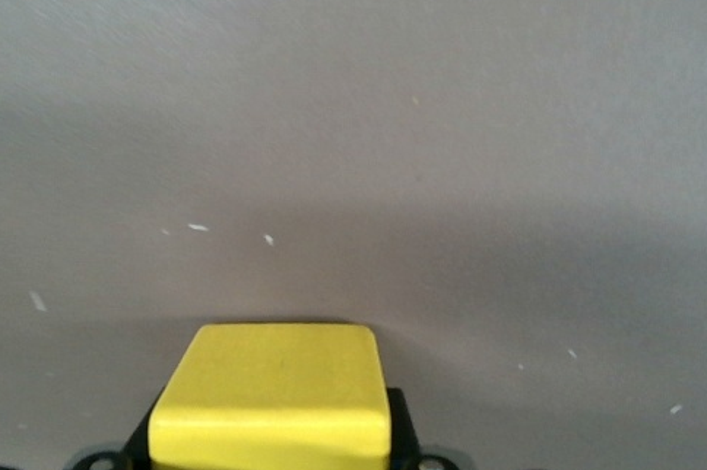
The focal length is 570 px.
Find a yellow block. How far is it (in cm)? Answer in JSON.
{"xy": [269, 429], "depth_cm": 10.9}
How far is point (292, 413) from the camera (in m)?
0.111
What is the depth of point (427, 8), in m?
0.144
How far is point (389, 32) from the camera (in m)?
0.146
